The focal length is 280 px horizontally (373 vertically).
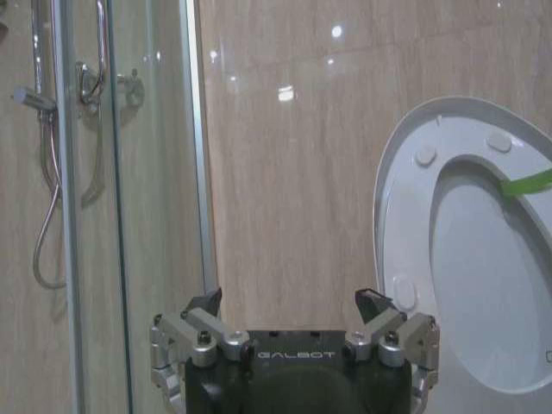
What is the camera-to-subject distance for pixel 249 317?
807mm

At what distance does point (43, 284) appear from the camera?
897 mm

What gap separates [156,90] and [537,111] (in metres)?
1.03

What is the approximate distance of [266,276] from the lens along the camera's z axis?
0.81m

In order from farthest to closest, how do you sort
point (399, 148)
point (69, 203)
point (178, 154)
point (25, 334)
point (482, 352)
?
point (25, 334), point (178, 154), point (399, 148), point (482, 352), point (69, 203)

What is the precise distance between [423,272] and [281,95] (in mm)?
565

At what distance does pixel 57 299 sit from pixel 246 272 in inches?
24.73

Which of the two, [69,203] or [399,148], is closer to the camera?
[69,203]

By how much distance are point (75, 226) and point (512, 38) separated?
3.684 ft

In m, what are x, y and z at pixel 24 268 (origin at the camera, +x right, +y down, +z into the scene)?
(-0.837, 0.150, 0.919)

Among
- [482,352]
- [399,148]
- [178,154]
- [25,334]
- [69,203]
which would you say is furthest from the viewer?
[25,334]

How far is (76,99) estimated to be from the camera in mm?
439

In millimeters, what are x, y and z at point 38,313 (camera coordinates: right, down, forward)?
(-777, 256, 902)

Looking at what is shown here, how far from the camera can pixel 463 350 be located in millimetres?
492

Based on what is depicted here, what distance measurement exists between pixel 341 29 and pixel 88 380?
88.4 cm

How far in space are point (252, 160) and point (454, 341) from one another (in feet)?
1.99

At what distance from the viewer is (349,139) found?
0.83m

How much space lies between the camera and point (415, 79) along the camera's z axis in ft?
2.72

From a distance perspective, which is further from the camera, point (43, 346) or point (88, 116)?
point (43, 346)

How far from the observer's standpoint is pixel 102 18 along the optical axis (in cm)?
47.6

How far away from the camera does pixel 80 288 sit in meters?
0.41

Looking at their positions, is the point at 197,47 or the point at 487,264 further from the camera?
the point at 197,47

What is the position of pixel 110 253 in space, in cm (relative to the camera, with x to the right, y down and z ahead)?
(-27.8, 5.6, 46.3)
